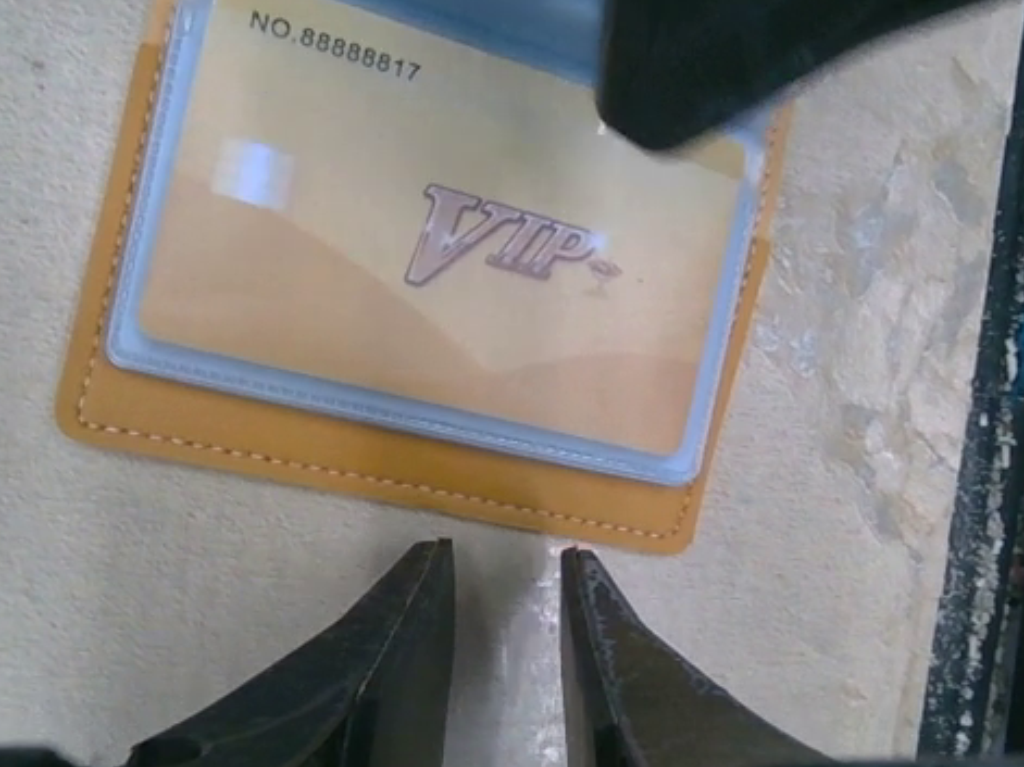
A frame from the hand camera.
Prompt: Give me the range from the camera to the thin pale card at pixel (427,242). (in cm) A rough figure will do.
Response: about 14 cm

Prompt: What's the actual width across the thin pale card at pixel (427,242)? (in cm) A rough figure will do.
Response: about 5 cm

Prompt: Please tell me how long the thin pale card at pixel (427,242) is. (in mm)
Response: about 86 mm

